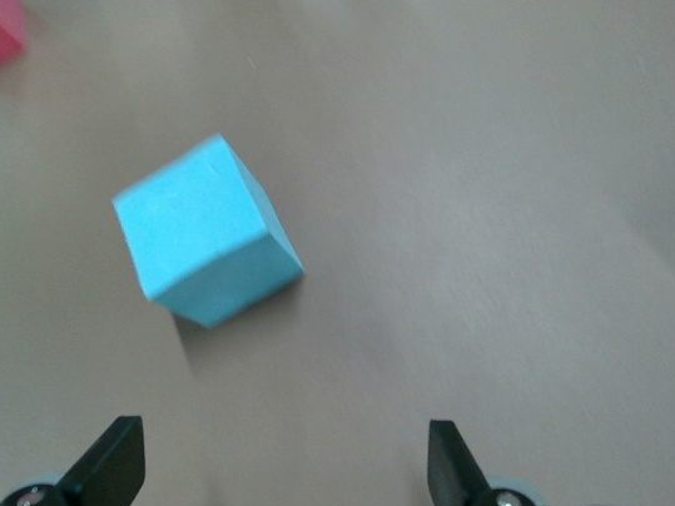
**Question:** Which of these is closer to the viewer: point (184, 356) or the block seen at (207, 232)?
**Answer:** block seen at (207, 232)

**Question:** How far into the scene is point (624, 227), counting from the camera in centimeters? No need to be exact. Digits only.
**Answer:** 24

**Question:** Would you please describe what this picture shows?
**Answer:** A light blue cube rests on a plain greyish surface, with two black gripper fingers at the bottom edge and part of a pink object in the top left corner.

**Question:** Seen from the camera, which is farther off, point (569, 287) or point (455, 53)?
**Answer:** point (455, 53)

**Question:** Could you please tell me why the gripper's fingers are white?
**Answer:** The gripper's fingers are actually black, not white.

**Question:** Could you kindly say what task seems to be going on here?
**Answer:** The gripper appears to be approaching a blue cube, perhaps to pick it up.

**Question:** Point (569, 287) is how far from the block seen at (207, 232) in centimeters? No need to be exact. Digits only.
**Answer:** 17

